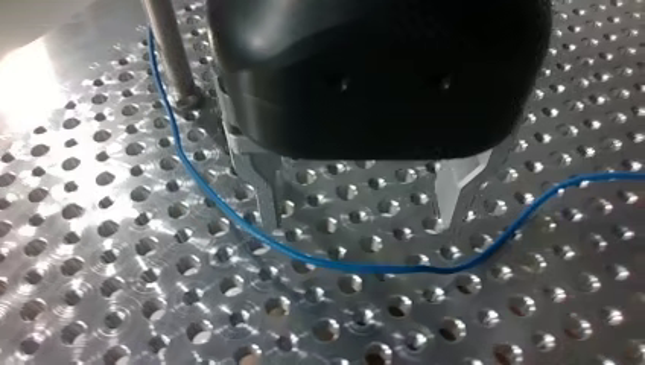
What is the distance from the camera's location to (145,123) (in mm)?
230

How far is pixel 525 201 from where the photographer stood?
0.20m

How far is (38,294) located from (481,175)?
0.543 feet

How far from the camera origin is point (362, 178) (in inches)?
8.15

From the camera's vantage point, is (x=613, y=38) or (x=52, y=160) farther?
(x=613, y=38)

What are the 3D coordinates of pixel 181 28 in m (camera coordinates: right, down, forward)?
(-0.088, -0.102, 0.280)

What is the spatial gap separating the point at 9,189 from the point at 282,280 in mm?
131

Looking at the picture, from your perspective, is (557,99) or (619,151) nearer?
(619,151)

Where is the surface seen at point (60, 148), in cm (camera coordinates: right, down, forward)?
(-12.7, -2.3, 22.0)

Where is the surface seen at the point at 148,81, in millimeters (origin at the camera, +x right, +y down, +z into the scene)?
(-96, -62, 249)

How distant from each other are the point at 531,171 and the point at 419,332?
0.10 metres

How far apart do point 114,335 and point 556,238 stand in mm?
172

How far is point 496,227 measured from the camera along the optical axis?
0.19 meters

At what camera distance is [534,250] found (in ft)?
0.60

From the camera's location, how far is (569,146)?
218 mm

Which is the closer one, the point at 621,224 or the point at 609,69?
the point at 621,224

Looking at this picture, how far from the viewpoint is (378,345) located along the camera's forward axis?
16.2 centimetres

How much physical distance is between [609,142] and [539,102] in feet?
0.12

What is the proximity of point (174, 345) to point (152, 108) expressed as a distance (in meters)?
0.13

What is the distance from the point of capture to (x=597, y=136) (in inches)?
8.72

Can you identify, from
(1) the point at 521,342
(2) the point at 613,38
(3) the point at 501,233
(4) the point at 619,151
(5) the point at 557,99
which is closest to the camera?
(1) the point at 521,342

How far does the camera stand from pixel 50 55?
0.26 m

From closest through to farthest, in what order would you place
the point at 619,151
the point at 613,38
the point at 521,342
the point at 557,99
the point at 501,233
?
1. the point at 521,342
2. the point at 501,233
3. the point at 619,151
4. the point at 557,99
5. the point at 613,38
